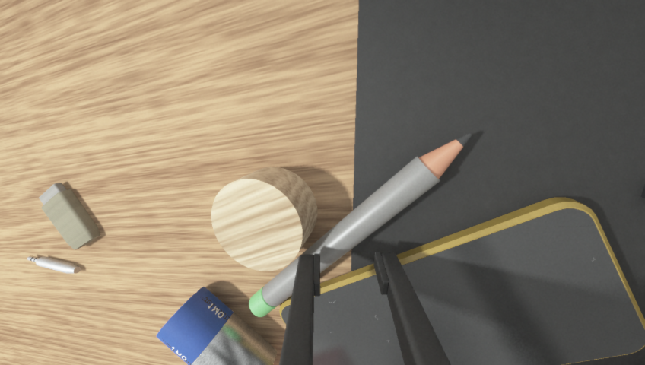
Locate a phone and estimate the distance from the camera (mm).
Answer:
(494, 296), 106 mm

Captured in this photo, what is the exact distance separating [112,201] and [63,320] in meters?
0.153

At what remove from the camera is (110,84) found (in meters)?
0.138

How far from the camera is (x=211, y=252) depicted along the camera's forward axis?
0.153m

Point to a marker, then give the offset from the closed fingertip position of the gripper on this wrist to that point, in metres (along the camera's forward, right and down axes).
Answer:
[363, 220], offset (-0.005, 0.007, -0.018)

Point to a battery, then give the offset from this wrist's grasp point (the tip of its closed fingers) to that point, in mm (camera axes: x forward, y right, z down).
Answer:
(214, 334), offset (25, -70, 49)

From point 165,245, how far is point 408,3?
0.185 m

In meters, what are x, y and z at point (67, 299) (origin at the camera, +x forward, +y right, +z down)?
(0.209, -0.213, 0.097)

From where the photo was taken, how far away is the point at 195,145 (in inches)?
5.31

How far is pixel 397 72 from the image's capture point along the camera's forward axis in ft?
0.326

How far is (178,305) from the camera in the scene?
0.573 feet

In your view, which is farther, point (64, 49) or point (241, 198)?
point (64, 49)

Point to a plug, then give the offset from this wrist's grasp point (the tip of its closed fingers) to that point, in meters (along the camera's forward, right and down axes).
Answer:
(68, 216), offset (0.055, -0.179, -0.012)

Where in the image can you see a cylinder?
(264, 218)

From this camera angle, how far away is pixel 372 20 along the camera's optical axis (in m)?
0.097

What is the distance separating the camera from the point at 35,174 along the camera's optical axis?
17.5 centimetres

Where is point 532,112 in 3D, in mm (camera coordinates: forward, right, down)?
(92, 77, -26)

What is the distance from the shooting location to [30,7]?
137 mm

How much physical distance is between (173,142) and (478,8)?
15.0 centimetres

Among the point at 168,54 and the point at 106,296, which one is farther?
the point at 106,296

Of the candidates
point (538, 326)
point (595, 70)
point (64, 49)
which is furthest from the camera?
point (64, 49)
